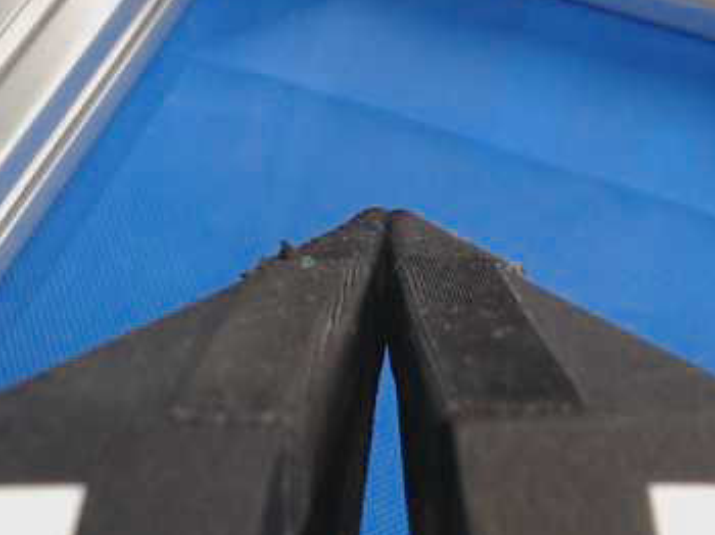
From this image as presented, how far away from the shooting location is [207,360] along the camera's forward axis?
0.094 metres

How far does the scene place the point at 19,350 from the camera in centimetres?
26.2

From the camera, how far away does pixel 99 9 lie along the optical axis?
28.6 cm

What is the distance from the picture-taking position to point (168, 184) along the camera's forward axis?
11.34 inches

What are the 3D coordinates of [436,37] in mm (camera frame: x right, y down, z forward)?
(19, -57, 319)

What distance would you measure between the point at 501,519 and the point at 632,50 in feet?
0.864

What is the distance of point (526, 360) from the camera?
0.094 m

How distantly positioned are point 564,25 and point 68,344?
0.482 feet

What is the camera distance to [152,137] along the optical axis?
0.969ft

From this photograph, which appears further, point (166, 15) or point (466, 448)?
point (166, 15)

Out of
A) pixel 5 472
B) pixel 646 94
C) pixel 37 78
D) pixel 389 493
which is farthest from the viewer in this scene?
pixel 646 94

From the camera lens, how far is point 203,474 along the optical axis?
0.075 m

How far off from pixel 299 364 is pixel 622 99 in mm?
230

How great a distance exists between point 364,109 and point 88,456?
0.233 metres

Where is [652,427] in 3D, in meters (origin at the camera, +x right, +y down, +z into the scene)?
(0.018, 0.010, 0.079)

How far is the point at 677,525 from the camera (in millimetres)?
71

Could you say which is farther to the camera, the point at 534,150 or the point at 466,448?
the point at 534,150

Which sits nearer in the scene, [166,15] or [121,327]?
[121,327]

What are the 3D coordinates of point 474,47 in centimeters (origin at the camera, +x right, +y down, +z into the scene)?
(2.9, -5.4, 31.7)

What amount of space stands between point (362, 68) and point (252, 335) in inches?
8.57

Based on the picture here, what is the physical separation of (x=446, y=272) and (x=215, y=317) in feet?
0.088

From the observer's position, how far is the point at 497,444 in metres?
0.078

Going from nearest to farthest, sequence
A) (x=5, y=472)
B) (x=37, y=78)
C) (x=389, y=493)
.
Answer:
(x=5, y=472)
(x=389, y=493)
(x=37, y=78)
